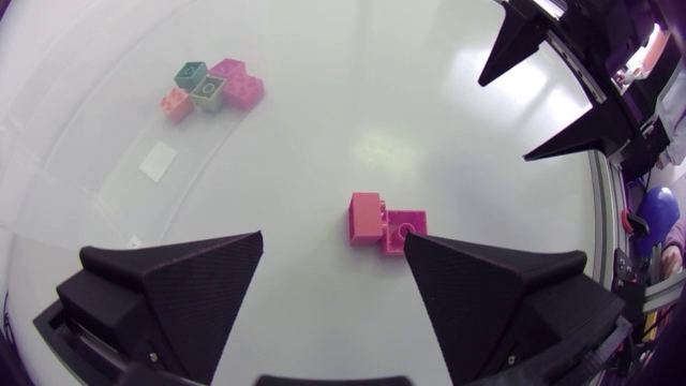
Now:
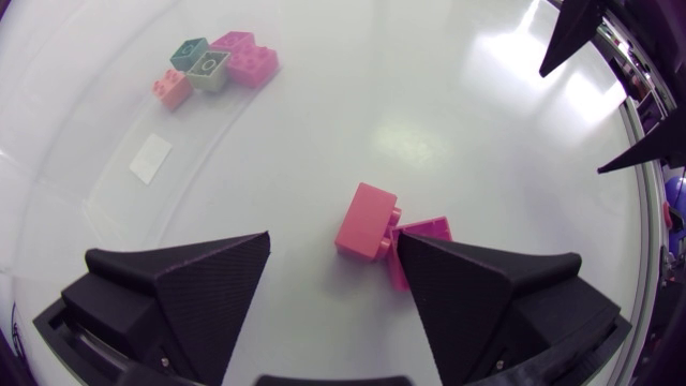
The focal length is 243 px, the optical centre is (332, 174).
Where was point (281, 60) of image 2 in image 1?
[266, 88]
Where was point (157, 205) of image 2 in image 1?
[165, 198]
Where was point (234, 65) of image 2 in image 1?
[229, 91]
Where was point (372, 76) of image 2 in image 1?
[337, 104]
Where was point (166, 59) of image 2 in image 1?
[171, 78]
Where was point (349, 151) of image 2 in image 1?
[314, 163]
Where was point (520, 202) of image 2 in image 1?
[451, 205]
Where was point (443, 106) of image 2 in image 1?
[392, 129]
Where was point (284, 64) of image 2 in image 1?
[269, 91]
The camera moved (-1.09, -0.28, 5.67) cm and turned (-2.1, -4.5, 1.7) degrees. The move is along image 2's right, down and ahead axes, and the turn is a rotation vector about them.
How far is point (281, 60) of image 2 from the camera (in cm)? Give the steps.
Same point in image 1: (266, 88)
Lens distortion: too large to triangulate
Depth ≈ 20.4 cm
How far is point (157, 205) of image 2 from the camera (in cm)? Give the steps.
Same point in image 1: (165, 198)
Lens distortion: too large to triangulate
Depth ≈ 14.9 cm
